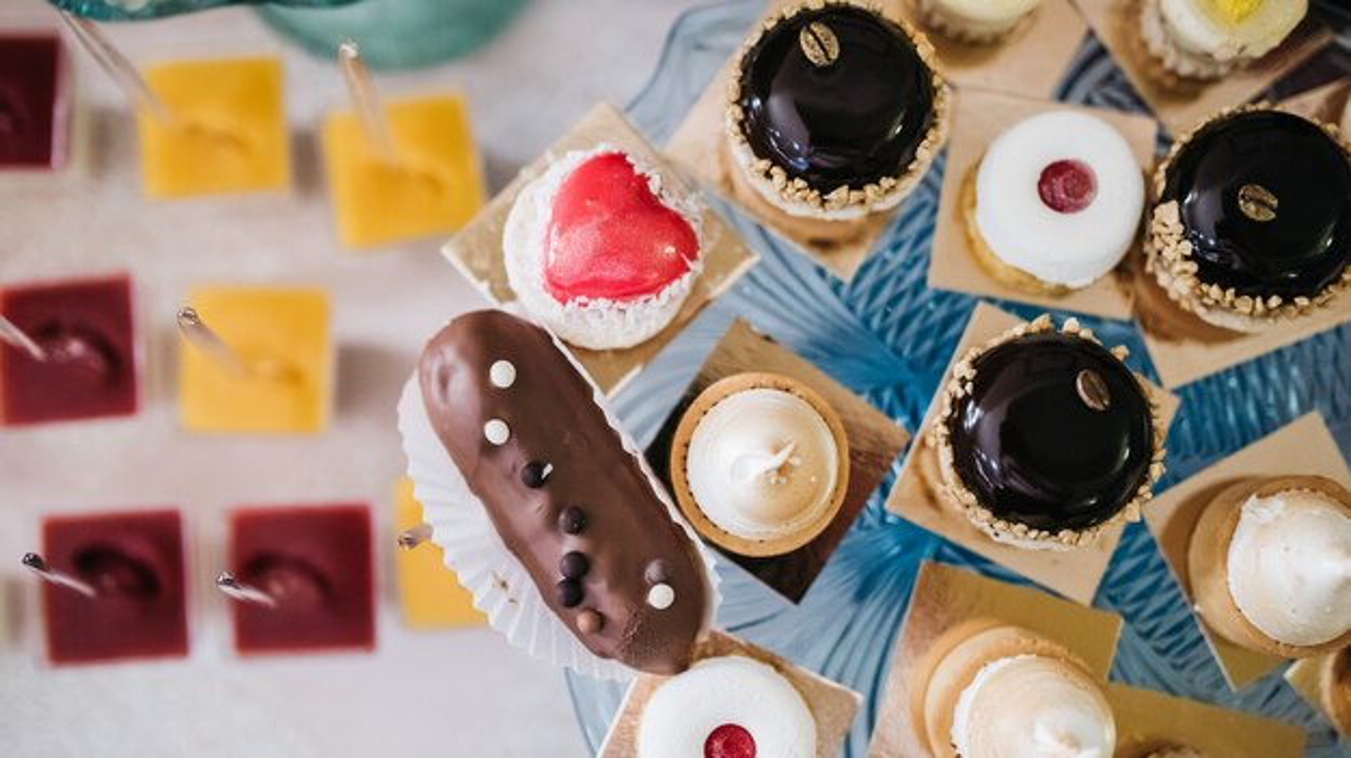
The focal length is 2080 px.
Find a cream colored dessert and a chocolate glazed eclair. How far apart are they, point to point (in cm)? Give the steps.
Cream colored dessert: pixel (760, 463), depth ≈ 48.2 cm
Chocolate glazed eclair: pixel (566, 489), depth ≈ 49.3 cm
Gap in the image plane ≈ 4.6 cm
Depth gap = 49.3 − 48.2 = 1.1 cm
Straight-line distance = √(gap in the image plane² + depth gap²) = √(4.6² + 1.1²) = 4.7 cm
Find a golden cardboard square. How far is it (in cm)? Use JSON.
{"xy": [493, 266], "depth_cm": 52.7}
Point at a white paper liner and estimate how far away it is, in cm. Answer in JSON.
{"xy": [495, 556], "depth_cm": 50.7}
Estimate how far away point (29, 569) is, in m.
0.55
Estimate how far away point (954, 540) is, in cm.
52.8
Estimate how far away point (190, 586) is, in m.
0.55
